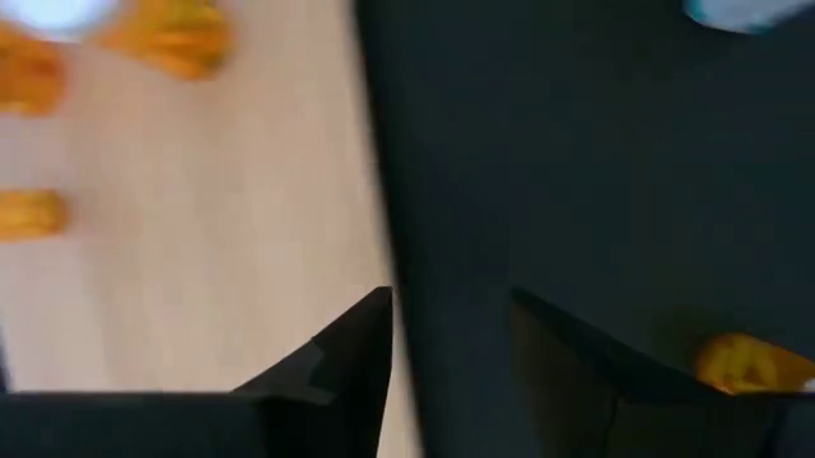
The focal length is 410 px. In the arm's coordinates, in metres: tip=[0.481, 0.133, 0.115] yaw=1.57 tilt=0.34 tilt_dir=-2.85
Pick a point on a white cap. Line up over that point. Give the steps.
White cap: pixel (69, 24)
Where the gripper would land: (452, 262)
Gap right in the picture ~ -0.111 m
Gap up in the picture ~ 0.081 m
Picture right, in the arm's axes = (cos(yaw), sin(yaw)) = (cos(1.57), sin(1.57)) = (0.001, 1.000)
Picture up, in the arm's axes = (-sin(yaw), cos(yaw)) = (-1.000, 0.001)
Move = gap right * picture right + gap up * picture up = -0.111 * (0.001, 1.000) + 0.081 * (-1.000, 0.001) = (-0.081, -0.111) m
Goal = tip + move = (0.481, 0.133) + (-0.081, -0.111) = (0.400, 0.022) m
Length of the move = sqrt((-0.081)**2 + (-0.111)**2) = 0.137 m
Lined up before the move (within 0.02 m)? 0.137 >= 0.02, so no
